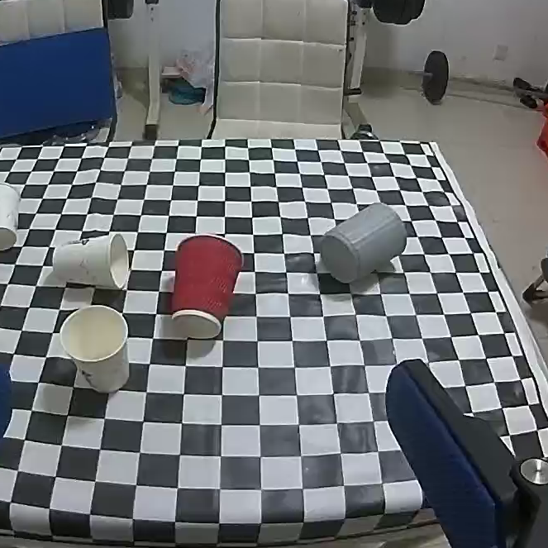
The direction the grey cup located at (364, 242) must move sideways to be horizontally centred in the image is left.
The horizontal direction the red cup located at (208, 264) must move in the image to reach the grey cup located at (364, 242) is right.
